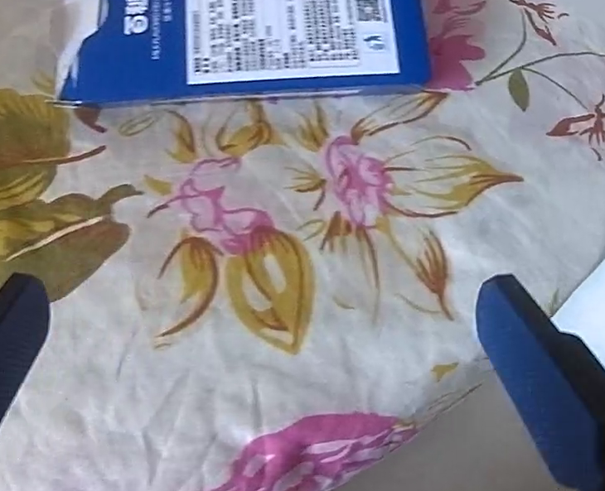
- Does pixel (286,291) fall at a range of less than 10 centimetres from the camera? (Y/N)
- N
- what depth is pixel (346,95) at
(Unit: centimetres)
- The depth is 23.5 centimetres.
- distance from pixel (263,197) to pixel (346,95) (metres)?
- roughly 0.066 metres
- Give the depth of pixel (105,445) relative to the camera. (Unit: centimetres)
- It's about 17.4 centimetres away.
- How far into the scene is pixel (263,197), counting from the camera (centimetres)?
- About 21.5 centimetres.
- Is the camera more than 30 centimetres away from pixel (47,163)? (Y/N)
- N
